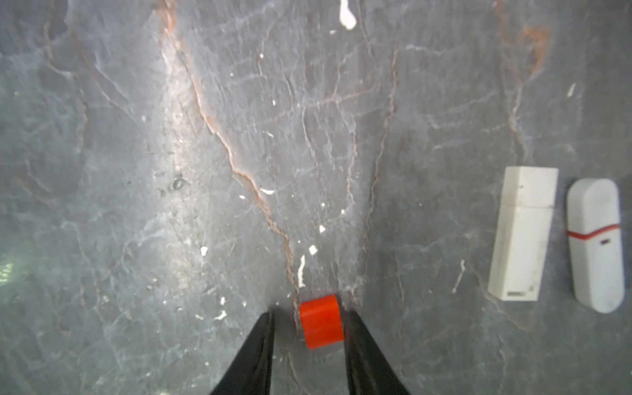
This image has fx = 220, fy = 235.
Give the depth of point column 251, row 61 relative to the camera. Approximately 8.4cm.
How far off is point column 466, row 171 from point column 251, row 61? Approximately 10.0cm.
From this vantage point, how far off is point column 466, row 171? Approximately 9.7cm.
Depth estimate for point column 97, row 381, please. Approximately 9.3cm.
How far back from the lens is point column 395, row 40? Approximately 8.8cm.
how far is it point column 477, row 267 to point column 511, row 329 Approximately 3.8cm.
